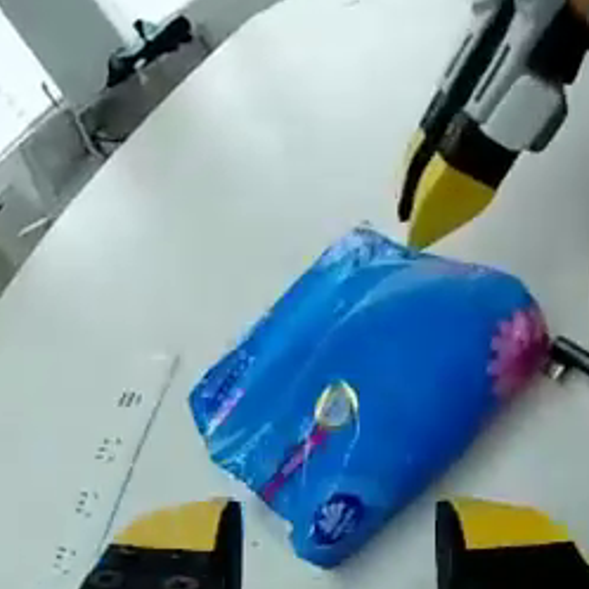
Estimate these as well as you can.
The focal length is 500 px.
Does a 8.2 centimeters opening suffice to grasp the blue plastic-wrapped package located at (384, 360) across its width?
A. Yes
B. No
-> B
